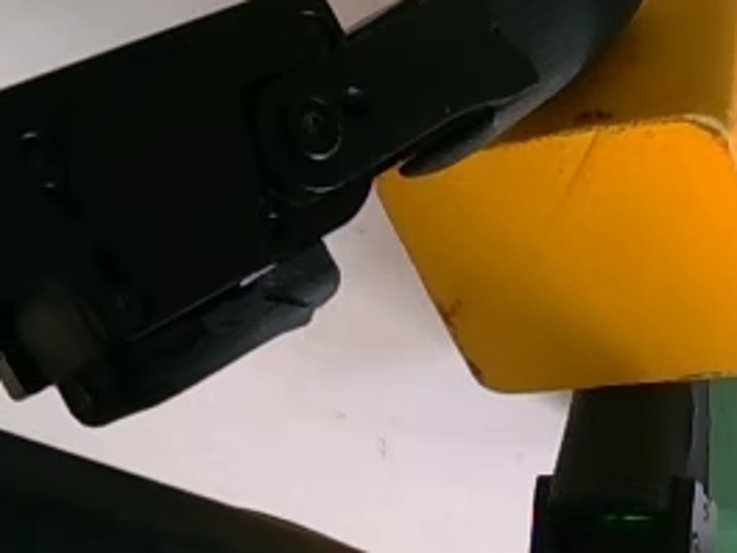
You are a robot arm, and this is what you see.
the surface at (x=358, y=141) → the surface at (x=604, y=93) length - 40mm
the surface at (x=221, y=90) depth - 92mm
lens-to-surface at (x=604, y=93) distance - 125mm
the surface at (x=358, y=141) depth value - 97mm
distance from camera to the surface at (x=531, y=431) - 326mm
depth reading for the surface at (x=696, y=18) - 129mm
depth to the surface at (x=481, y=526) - 370mm
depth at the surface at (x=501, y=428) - 328mm
